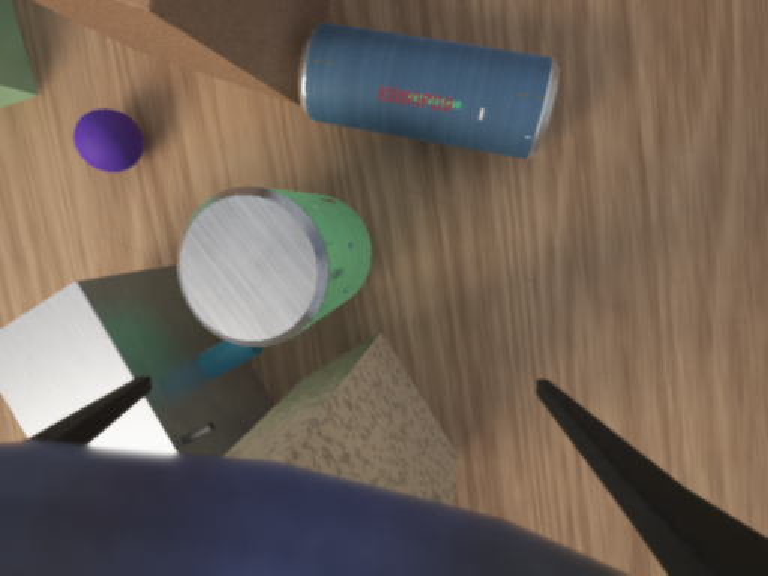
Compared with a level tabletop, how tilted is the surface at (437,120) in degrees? About 42°.
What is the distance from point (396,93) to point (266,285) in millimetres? About 122 mm.
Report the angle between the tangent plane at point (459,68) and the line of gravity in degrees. About 70°.
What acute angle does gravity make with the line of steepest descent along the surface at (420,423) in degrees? About 0°.
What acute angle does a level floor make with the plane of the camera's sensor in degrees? About 13°.
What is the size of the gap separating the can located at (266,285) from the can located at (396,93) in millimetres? About 41 mm.
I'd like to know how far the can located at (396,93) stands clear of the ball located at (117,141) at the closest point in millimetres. About 115 mm.
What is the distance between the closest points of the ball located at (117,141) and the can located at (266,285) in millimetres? About 92 mm.
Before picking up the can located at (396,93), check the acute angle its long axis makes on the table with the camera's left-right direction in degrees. About 11°.
